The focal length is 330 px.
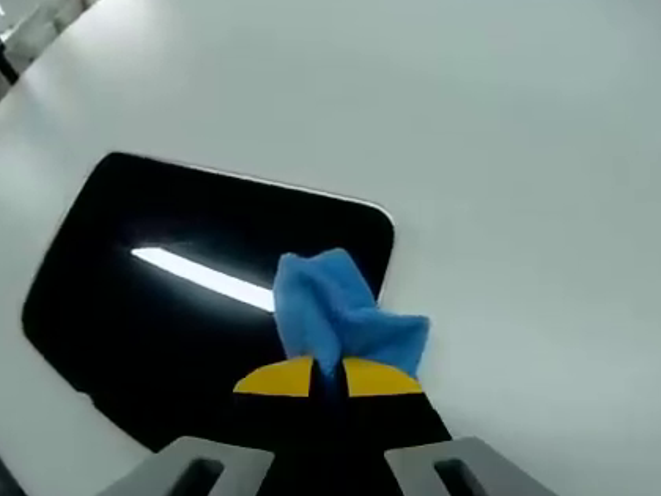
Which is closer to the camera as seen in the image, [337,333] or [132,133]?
[337,333]

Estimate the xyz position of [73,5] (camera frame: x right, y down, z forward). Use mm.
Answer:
(-3548, -3223, 2571)

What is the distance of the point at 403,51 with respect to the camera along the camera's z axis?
22.5cm

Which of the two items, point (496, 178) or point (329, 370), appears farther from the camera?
point (496, 178)

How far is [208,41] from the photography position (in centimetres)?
27.0

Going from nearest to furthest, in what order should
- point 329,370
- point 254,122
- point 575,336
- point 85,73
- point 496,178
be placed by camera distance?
point 329,370 < point 575,336 < point 496,178 < point 254,122 < point 85,73

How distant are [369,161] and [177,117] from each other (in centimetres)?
15.6

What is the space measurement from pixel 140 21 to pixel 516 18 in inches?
19.27

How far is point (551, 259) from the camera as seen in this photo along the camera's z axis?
0.491 feet

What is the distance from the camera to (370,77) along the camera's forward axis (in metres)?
0.21

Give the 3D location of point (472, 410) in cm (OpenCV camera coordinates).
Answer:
(6.5, 7.5, 12.9)

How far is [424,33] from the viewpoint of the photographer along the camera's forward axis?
0.23m

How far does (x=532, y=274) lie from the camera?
14.8 cm

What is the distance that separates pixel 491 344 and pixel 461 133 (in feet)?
0.41

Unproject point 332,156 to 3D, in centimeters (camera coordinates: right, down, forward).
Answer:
(0.2, -5.4, 19.1)

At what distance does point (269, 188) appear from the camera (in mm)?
179

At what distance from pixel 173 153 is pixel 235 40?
0.14 meters

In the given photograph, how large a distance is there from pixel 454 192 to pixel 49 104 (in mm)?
477

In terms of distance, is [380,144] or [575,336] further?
[380,144]

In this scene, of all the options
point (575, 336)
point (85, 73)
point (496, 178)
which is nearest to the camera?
point (575, 336)

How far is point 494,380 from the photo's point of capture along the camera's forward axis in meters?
0.13

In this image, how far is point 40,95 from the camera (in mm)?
312

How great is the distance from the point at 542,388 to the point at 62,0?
215.08 inches
